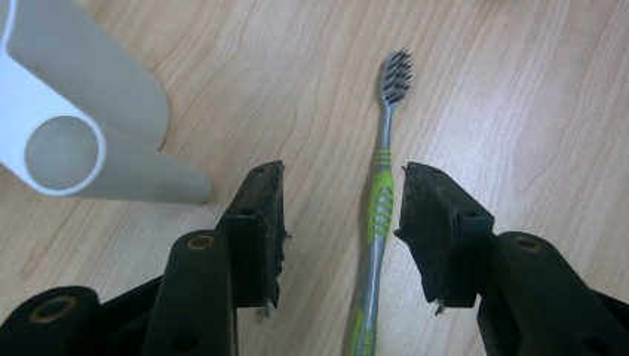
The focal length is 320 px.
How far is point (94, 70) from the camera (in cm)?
11.9
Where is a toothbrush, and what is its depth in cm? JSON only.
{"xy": [396, 70], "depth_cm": 17.0}
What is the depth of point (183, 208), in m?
0.176
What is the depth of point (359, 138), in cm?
17.9
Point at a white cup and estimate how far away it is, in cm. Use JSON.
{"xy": [60, 134], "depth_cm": 8.6}
